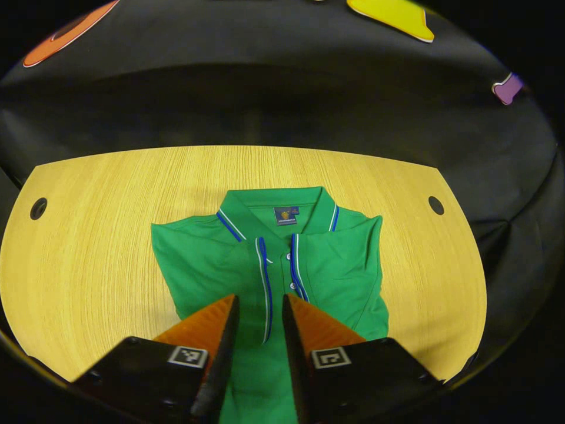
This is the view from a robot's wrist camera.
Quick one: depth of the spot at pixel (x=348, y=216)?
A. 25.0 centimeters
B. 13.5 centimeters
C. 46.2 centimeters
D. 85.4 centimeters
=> A.
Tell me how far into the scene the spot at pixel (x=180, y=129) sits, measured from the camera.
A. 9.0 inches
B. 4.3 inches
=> A.
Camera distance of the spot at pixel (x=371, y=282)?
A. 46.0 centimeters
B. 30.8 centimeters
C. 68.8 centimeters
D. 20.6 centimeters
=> D.
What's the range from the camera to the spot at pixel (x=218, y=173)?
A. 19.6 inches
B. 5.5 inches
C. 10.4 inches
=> C.
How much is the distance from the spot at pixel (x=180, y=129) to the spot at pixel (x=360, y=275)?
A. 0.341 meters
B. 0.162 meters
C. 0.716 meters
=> A.
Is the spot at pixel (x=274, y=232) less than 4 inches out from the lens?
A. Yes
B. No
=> B.
